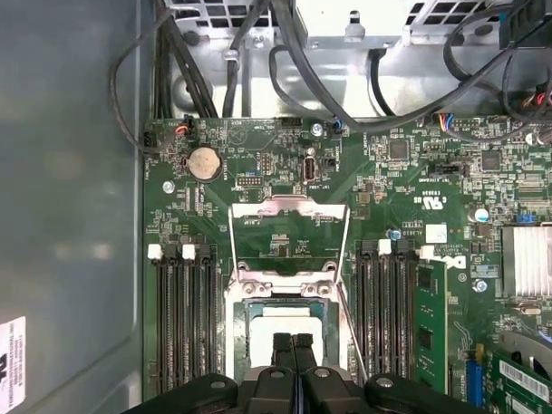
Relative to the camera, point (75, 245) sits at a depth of 15.8 cm.
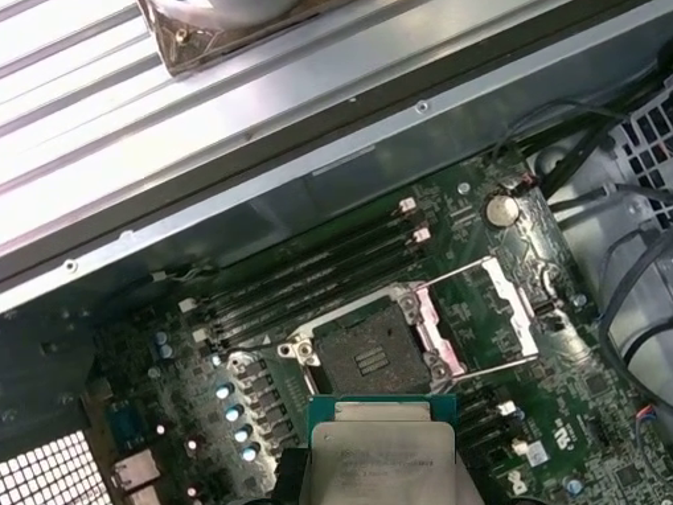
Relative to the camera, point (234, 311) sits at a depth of 33.1 cm.
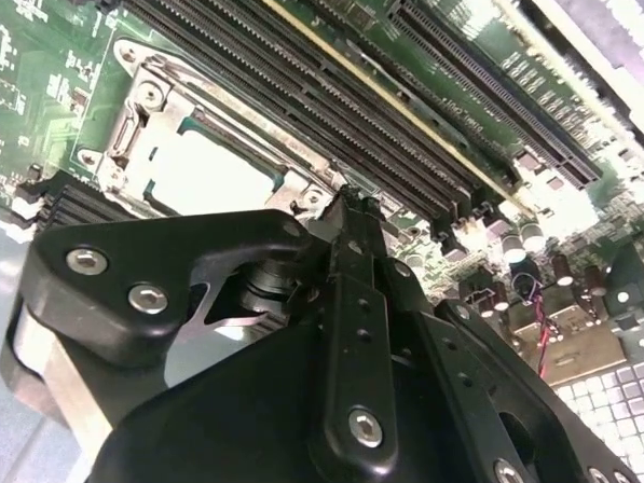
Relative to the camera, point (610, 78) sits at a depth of 6.1 cm.
